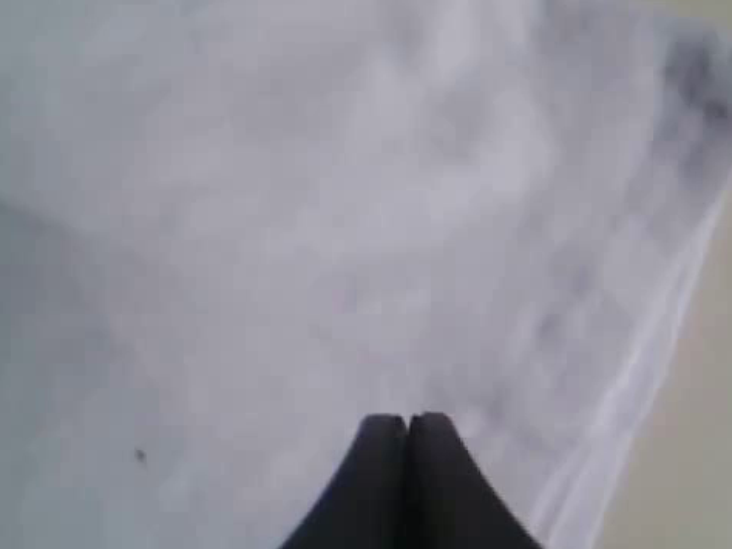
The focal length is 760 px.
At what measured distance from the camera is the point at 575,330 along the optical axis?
0.18m

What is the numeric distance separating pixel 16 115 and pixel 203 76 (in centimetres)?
4.7

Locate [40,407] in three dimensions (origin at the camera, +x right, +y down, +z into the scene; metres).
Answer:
(-0.075, 0.031, 0.183)

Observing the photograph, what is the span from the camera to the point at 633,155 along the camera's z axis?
189 mm

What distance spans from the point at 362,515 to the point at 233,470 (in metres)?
0.10

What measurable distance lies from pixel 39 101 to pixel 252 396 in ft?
0.30

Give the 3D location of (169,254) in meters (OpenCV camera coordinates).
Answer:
(-0.048, -0.005, 0.188)

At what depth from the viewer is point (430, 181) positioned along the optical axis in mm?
189

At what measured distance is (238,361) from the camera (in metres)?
0.18

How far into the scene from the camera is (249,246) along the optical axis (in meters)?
0.19

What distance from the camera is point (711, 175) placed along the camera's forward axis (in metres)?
0.19

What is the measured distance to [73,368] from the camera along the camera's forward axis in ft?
0.60

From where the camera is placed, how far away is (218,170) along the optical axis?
19.2 cm

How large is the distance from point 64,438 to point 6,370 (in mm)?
21

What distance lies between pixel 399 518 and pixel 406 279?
0.10 metres

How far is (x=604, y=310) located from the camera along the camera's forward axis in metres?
0.18

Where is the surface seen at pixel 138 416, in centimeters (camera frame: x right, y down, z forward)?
(-5.3, 3.3, 18.1)

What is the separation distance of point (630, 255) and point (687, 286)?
0.01 m
